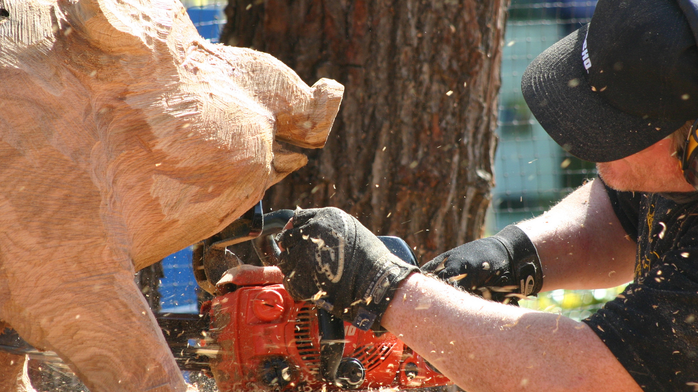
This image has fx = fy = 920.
<question>How wide is the black work glove at <340, 266>, so I know how far to open the claw (m)? A rough figure will do. Answer in JSON.</question>
<answer>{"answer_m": 0.1}</answer>
